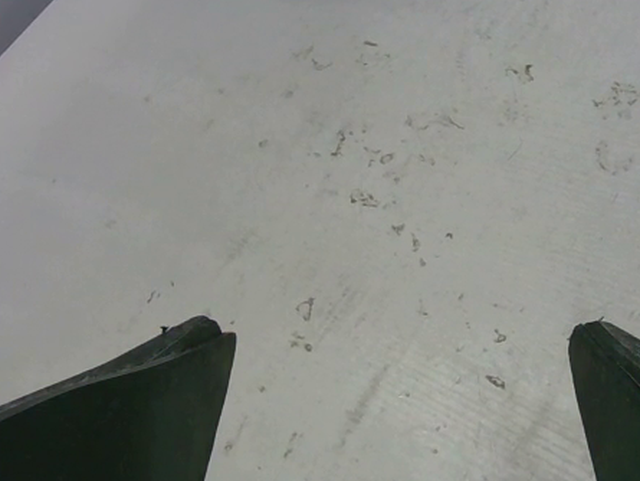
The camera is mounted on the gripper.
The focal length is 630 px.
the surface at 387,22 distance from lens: 47 cm
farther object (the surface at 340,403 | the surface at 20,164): the surface at 20,164
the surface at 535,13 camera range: 42 cm
